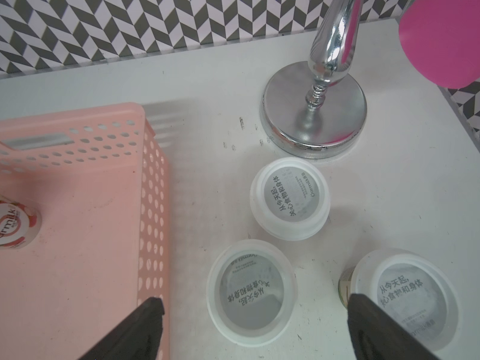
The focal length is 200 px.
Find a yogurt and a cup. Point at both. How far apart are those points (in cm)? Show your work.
Yogurt: pixel (6, 226), depth ~ 20.9 cm
Cup: pixel (250, 293), depth ~ 16.3 cm
Difference across the image ~ 25.6 cm
Depth difference = 20.9 - 16.3 = 4.6 cm
Straight-line distance = sqrt(difference across the image**2 + depth difference**2) = sqrt(25.6**2 + 4.6**2) = 26.0 cm
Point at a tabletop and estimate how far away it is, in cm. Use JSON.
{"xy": [203, 94], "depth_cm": 32.3}
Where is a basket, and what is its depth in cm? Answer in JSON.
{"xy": [151, 193], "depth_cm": 19.9}
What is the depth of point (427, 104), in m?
0.31
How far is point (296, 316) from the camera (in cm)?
21.1
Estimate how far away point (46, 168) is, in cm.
24.9
